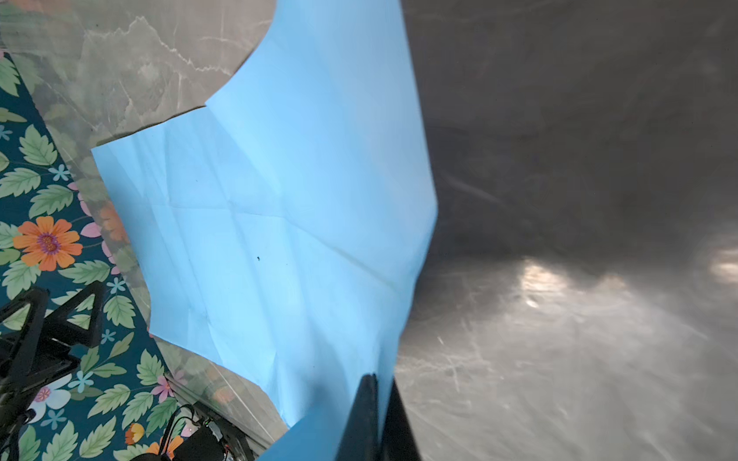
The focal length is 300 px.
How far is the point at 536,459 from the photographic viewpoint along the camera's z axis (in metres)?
0.135

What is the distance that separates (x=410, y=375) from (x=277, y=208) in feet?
0.387

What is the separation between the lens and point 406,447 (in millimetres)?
68

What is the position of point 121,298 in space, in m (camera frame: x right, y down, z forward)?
(-0.572, 0.146, 0.700)

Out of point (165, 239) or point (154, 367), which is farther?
point (154, 367)

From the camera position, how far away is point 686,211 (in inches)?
2.95

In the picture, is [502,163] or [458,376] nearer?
[502,163]

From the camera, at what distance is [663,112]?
71 millimetres

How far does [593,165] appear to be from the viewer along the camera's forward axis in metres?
0.083

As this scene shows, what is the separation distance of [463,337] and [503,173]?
2.88 inches

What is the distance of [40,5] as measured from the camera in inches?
13.54

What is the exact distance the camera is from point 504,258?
0.110 m

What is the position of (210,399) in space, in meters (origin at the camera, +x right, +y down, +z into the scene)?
(-0.271, 0.271, 0.521)

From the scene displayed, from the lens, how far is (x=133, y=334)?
70.8cm

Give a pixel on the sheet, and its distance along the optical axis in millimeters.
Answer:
(277, 193), 171 millimeters

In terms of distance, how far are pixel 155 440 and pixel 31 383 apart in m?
0.527

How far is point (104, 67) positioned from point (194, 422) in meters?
0.582

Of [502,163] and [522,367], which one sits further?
[522,367]
